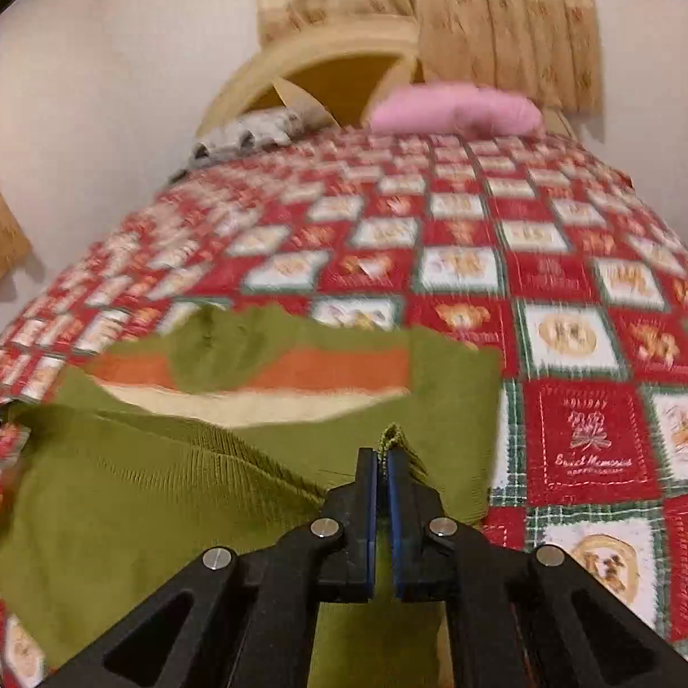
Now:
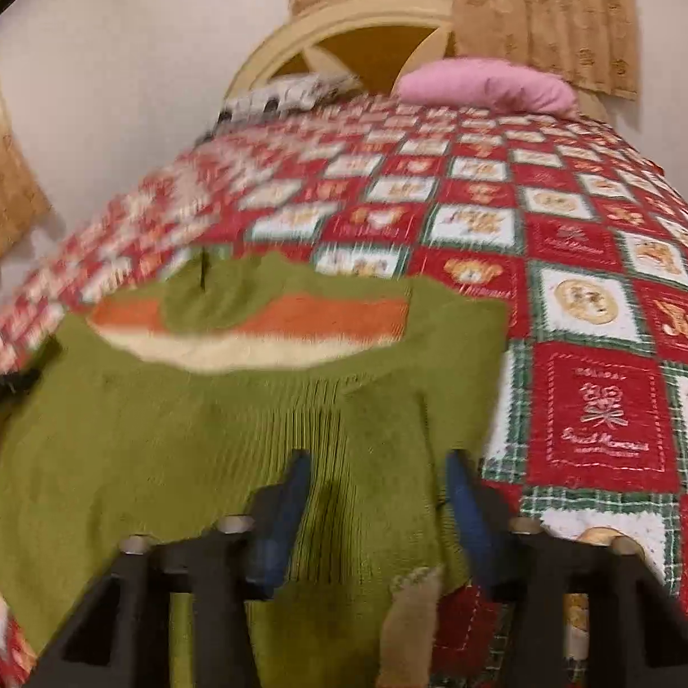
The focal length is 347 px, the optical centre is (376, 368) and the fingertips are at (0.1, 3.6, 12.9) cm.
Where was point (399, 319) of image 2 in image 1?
[404, 369]
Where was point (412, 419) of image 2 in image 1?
[430, 461]
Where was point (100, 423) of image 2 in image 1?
[125, 481]
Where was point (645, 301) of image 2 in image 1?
[621, 327]
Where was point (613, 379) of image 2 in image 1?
[596, 406]
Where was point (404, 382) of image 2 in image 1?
[417, 428]
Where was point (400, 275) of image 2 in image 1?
[398, 325]
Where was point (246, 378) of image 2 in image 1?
[267, 432]
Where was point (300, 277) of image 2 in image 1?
[306, 330]
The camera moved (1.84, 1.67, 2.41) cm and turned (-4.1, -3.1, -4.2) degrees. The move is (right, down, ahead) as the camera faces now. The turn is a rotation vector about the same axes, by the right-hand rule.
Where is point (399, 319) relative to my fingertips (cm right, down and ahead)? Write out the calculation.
In image 1: (404, 369)
Lens distortion: small
With the camera's turn undone = (404, 369) rotated by (4.1, 3.1, 4.2) degrees = (424, 347)
Disparity in y = 347 - 319 = 28 px
Pixels from centre = 347 - 368 = -21 px
Depth = (focal length * move down - pixels from centre * move ahead) / disparity = (347 * 1.67 - (-21) * 2.41) / 28 = (579.49 - (-50.61)) / 28 = 630.1 / 28 = 22.5 cm
Right of the camera = (x - centre x) * depth / focal length = (399 - 376) * 22.5 / 347 = 1.5 cm
Down from the camera = (y - centre y) * depth / focal length = (319 - 368) * 22.5 / 347 = -3.2 cm
Offset = (right, down, depth) - fingertips = (1.5, -3.2, 22.5) - (0.1, 3.6, 12.9) = (1.4, -6.8, 9.6) cm
Would the fingertips close on that exact spot? no
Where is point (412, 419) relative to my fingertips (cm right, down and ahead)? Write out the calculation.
In image 1: (430, 461)
Lens distortion: small
With the camera's turn undone = (430, 461) rotated by (4.1, 3.1, 4.2) degrees = (442, 440)
Disparity in x = 442 - 412 = 30 px
Pixels from centre = 442 - 376 = 66 px
Depth = (focal length * move right - pixels from centre * move ahead) / disparity = (347 * 1.84 - 66 * 2.41) / 30 = (638.48 - 159.06) / 30 = 479.42 / 30 = 16.0 cm
Right of the camera = (x - centre x) * depth / focal length = (412 - 376) * 16.0 / 347 = 1.7 cm
Down from the camera = (y - centre y) * depth / focal length = (419 - 368) * 16.0 / 347 = 2.4 cm
Offset = (right, down, depth) - fingertips = (1.7, 2.4, 16.0) - (0.1, 3.6, 12.9) = (1.6, -1.2, 3.1) cm
Would the fingertips close on that exact spot? no
